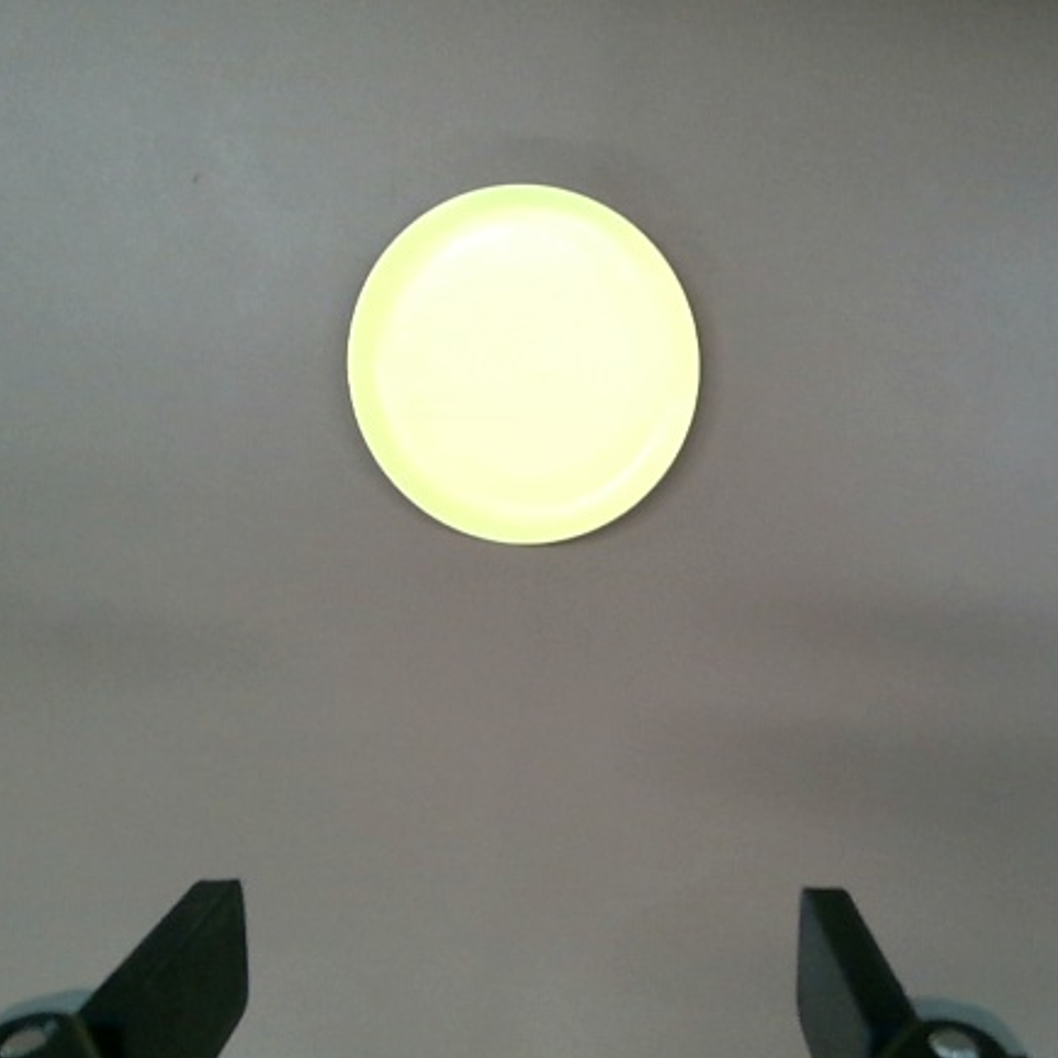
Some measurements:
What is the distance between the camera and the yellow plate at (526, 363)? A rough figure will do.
51 cm

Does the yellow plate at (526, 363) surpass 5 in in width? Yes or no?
yes

